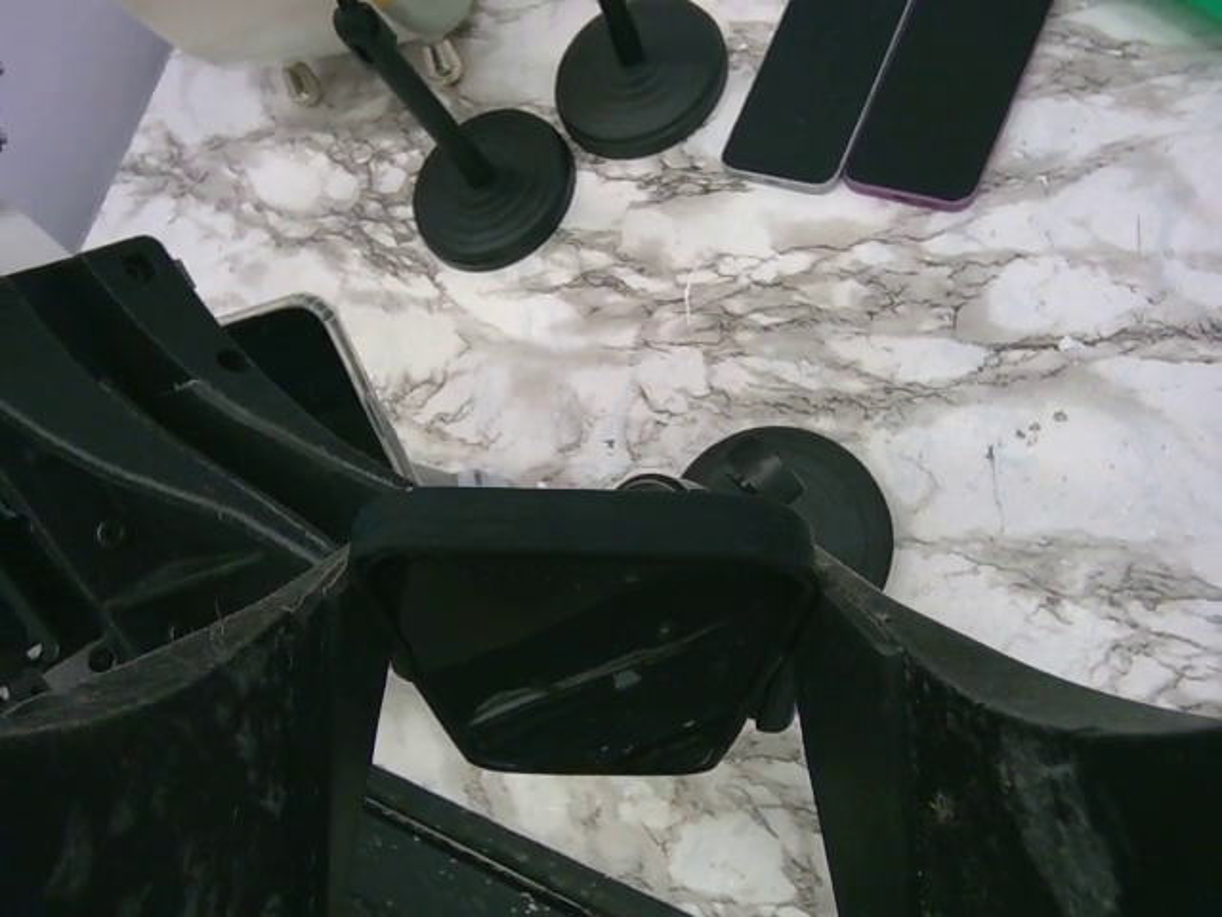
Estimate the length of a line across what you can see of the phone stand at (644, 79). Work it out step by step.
Actual size ≈ 10.8 cm
Edges: (558, 79), (724, 79)
Apparent size = 724 - 558 = 166 px
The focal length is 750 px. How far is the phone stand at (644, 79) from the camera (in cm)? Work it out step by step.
Depth = focal length · actual size / apparent size = 750 · 10.8 / 166 = 48.8 cm
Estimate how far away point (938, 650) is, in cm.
8.7
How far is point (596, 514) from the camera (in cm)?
10.9
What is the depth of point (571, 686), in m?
0.14
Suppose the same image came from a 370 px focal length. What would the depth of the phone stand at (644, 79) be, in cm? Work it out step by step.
Depth = focal length · actual size / apparent size = 370 · 10.8 / 166 = 24.1 cm
